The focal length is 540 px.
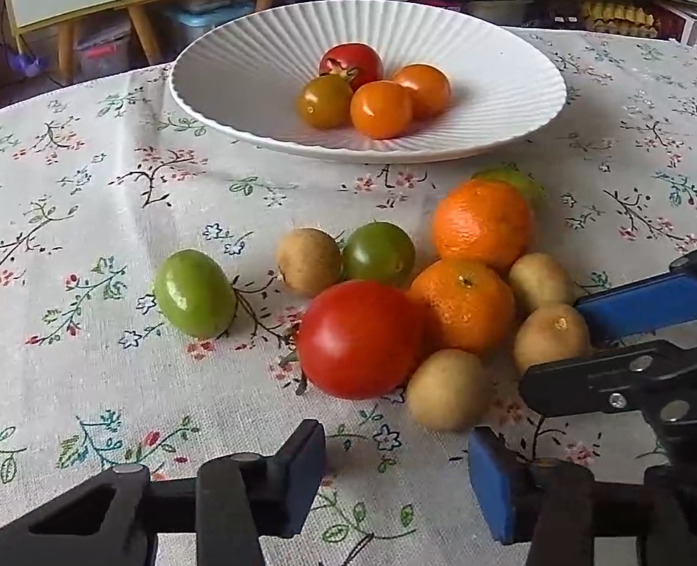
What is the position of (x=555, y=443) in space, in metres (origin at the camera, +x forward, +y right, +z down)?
(0.160, 0.067, 0.052)

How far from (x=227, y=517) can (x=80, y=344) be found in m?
0.136

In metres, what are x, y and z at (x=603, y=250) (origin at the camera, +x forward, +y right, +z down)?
(0.222, 0.113, -0.016)

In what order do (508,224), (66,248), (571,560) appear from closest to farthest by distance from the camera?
(571,560) < (508,224) < (66,248)

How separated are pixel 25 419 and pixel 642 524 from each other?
0.188m

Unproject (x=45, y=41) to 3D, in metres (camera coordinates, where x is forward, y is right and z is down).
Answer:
(0.964, -0.673, -0.532)

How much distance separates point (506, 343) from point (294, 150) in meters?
0.106

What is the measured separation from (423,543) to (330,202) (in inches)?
6.00

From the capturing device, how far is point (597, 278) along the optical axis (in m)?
0.210

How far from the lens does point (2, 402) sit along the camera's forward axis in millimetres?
168

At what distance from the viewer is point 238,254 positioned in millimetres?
221

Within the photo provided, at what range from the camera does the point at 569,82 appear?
0.366 meters

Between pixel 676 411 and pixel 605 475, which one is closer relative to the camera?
pixel 676 411

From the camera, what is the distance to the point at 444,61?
31.2 cm

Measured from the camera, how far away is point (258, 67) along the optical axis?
29.5 cm

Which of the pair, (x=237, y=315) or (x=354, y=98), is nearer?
(x=237, y=315)

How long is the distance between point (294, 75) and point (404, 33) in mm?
83

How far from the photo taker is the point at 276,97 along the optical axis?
0.932ft

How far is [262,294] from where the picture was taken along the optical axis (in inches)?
8.11

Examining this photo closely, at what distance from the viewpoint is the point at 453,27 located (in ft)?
1.054

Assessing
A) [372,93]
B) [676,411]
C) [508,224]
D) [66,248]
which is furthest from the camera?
[372,93]

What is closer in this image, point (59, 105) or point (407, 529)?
point (407, 529)

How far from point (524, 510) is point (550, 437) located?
7.8 cm
